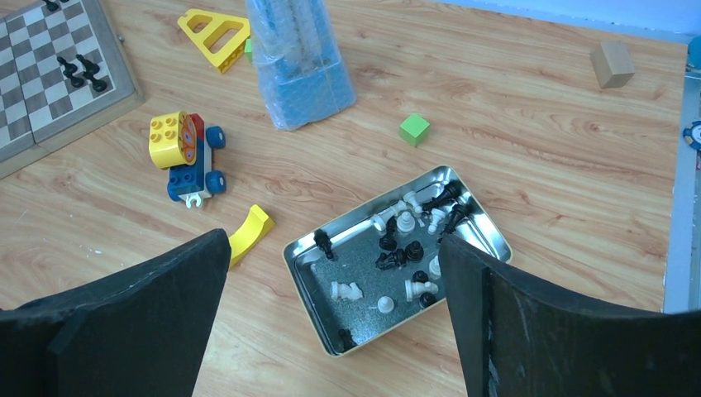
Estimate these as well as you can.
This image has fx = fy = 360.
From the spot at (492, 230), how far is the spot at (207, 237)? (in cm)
Somewhere around 29 centimetres.
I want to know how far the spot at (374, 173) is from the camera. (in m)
0.42 metres, roughly.
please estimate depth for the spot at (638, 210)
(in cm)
36 centimetres.
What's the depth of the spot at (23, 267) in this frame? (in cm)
About 42 centimetres.
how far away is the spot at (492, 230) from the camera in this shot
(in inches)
Somewhere near 14 inches.
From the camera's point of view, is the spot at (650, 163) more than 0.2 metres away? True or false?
True
